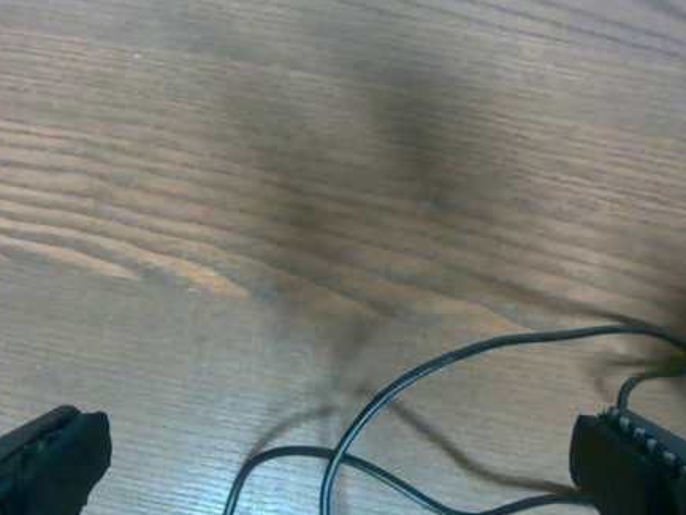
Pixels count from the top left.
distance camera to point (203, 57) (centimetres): 31.7
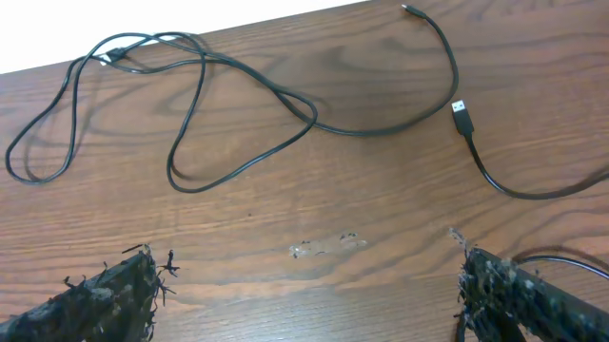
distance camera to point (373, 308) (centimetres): 30.7
